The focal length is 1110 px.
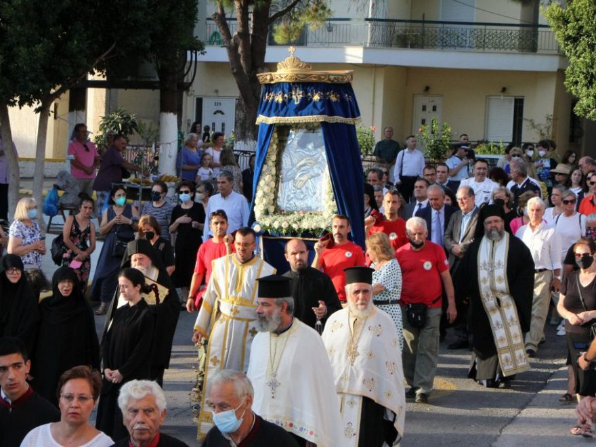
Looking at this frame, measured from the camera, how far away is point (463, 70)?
35.5 metres

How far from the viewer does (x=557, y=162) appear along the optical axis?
22523mm

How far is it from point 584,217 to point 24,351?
8.33 meters

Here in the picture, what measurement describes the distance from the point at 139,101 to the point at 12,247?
2489 centimetres

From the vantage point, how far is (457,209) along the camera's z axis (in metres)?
13.1

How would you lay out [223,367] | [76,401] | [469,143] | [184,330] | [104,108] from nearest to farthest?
[76,401] < [223,367] < [184,330] < [469,143] < [104,108]

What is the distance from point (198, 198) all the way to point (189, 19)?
348 centimetres

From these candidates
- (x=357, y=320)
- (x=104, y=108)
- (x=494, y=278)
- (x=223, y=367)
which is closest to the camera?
(x=357, y=320)

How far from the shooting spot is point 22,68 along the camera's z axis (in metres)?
15.9

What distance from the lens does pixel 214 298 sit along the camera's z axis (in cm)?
963

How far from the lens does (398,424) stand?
8.04 m

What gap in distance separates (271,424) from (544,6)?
2597 centimetres

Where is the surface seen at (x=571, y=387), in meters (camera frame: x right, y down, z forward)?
(2.57, 1.54, 10.43)

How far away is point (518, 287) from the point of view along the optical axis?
11.3m

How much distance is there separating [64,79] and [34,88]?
0.71 meters

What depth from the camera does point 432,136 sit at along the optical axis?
91.3 ft

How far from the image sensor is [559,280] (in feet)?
40.1

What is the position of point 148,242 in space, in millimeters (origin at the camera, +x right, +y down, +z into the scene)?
(-1303, 162, 9666)

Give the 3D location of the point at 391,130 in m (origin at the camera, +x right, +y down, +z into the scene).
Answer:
(2.04, -2.05, 24.35)

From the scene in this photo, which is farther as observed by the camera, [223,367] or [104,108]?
[104,108]

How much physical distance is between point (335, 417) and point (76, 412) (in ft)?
5.56

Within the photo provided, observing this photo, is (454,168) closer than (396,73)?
Yes

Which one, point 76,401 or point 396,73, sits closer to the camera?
point 76,401
